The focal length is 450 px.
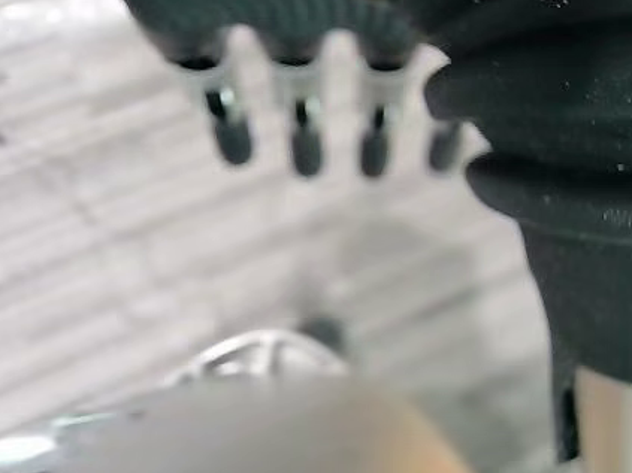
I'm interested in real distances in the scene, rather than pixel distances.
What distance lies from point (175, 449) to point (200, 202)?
46.1cm

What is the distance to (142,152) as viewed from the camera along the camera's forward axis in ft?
2.012

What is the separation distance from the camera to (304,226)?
1.997 feet

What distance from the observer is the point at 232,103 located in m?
0.137

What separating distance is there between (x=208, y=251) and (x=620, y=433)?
0.537m

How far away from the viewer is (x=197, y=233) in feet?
1.960

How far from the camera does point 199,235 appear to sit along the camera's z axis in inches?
23.50

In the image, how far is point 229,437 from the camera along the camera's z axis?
0.581 feet

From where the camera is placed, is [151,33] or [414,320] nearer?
[151,33]

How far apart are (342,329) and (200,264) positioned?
20.4 centimetres

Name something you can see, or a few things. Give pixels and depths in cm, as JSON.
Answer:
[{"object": "grey floor", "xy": [9, 260], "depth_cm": 57.7}]

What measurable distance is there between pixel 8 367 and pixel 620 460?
64.3 centimetres

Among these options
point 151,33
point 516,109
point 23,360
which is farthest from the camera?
point 23,360

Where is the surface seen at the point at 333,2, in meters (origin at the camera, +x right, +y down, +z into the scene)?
(0.003, -0.042, 0.084)

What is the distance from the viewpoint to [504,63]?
7.1 cm

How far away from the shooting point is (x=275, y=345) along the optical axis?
1.891 feet

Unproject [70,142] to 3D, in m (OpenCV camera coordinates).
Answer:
(-0.324, -0.124, 0.611)
